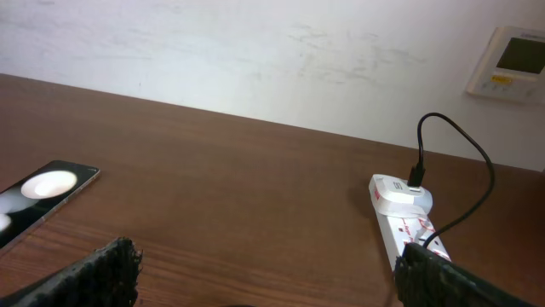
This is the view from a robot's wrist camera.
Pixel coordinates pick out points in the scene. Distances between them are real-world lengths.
The direct distance between point x=428, y=55 and point x=312, y=80 works out to 8.9 inches.
Point x=171, y=261 and point x=380, y=148 are 18.3 inches apart.
The range from the camera to point x=428, y=55 is 20.7 inches.
In the real scene, point x=248, y=125 and point x=305, y=121 are separated by 5.2 inches, point to point.
The range from the camera to point x=380, y=148 is 22.9 inches.
